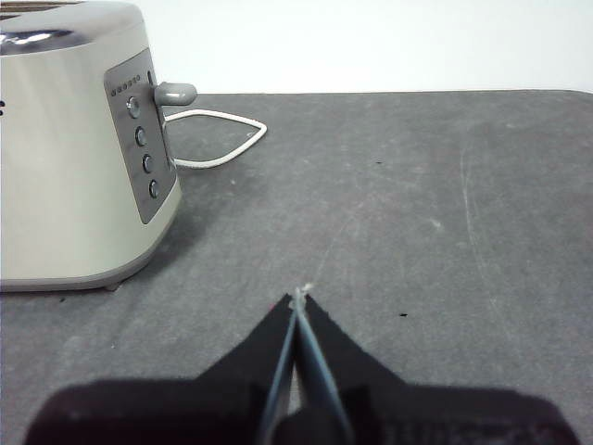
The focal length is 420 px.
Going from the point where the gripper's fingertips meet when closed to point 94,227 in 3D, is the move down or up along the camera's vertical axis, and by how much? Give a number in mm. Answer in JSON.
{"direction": "up", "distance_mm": 22}

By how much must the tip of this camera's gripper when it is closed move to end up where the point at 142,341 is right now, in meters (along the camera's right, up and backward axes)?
(-0.105, -0.052, -0.138)

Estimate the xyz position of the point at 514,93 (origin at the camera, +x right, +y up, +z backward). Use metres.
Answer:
(0.347, 0.211, -0.691)

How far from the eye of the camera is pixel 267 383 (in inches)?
3.11

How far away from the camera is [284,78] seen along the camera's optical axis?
28.44 inches

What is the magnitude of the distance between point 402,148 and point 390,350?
0.317 m

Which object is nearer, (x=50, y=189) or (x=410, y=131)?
(x=50, y=189)

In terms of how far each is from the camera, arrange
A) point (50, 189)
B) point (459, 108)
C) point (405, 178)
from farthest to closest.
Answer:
point (459, 108) > point (405, 178) > point (50, 189)

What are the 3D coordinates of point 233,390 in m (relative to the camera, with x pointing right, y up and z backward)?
(-0.010, -0.023, -0.057)

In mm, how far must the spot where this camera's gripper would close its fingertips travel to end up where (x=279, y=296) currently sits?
174

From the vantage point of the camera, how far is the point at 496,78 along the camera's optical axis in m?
0.699

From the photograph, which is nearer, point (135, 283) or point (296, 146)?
point (135, 283)

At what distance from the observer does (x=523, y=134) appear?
54.5cm

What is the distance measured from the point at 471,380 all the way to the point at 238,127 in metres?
0.462

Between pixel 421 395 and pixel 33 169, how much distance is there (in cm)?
26.2

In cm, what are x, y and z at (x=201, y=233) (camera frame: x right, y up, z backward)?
(-9.2, -1.1, -37.5)

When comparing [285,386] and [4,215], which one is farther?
[4,215]

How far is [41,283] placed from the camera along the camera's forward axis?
0.959 ft

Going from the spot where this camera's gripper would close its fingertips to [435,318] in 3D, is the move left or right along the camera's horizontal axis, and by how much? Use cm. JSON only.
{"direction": "right", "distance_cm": 8.9}

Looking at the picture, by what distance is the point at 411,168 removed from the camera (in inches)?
18.63

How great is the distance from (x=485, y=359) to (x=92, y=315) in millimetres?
261

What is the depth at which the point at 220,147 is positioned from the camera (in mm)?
538

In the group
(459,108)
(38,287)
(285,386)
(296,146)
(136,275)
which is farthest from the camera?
(459,108)

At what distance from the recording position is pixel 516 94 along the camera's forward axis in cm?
69.1

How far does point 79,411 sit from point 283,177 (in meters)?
0.419

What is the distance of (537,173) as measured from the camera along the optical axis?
453 mm

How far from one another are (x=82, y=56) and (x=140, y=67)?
62mm
